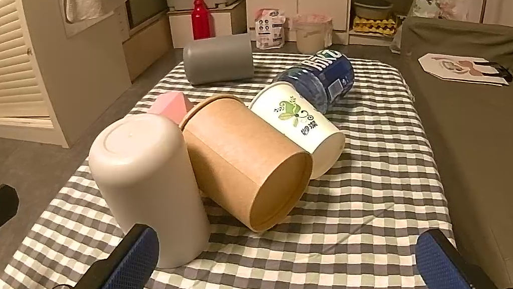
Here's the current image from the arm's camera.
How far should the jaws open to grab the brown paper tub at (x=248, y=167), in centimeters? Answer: 6.9 cm, roughly.
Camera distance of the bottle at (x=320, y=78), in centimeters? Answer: I'd say 33.6 cm.
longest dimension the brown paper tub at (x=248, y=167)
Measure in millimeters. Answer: Roughly 112 mm.
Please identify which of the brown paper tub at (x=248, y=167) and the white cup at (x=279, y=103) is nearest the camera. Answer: The nearer one is the brown paper tub.
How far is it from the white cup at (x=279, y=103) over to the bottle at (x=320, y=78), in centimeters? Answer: About 7.7 cm apart.
